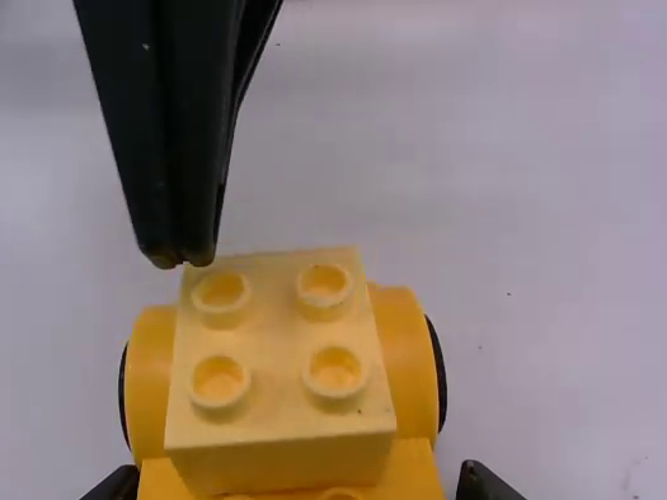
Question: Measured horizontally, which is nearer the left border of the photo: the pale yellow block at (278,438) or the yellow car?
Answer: The pale yellow block

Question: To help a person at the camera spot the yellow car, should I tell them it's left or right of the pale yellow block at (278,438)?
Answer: Right

